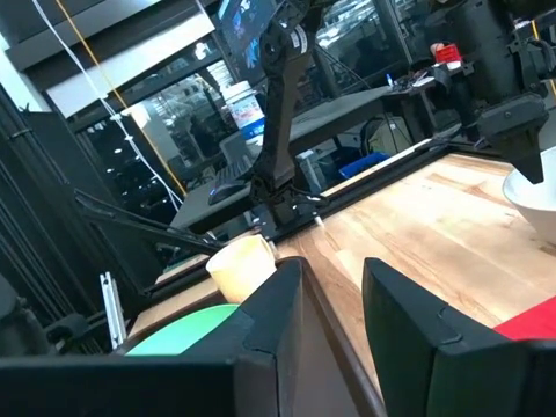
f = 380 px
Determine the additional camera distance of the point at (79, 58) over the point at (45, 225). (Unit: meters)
0.88 m
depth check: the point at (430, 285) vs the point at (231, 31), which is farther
The point at (231, 31)
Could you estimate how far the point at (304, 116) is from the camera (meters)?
1.62 m
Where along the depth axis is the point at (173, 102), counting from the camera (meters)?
3.53 m
